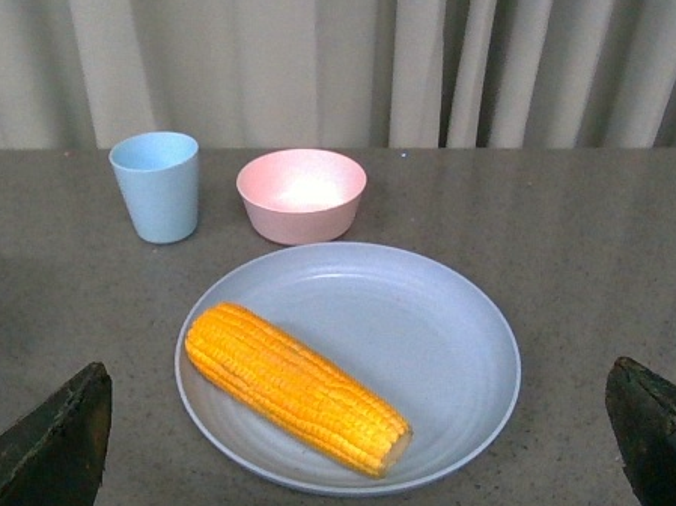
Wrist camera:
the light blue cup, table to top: 8.6 centimeters.
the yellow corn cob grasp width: 4.8 centimeters.
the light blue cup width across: 6.8 centimeters.
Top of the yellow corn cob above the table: 4.9 centimeters.
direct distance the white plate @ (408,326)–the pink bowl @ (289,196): 21.5 centimeters.
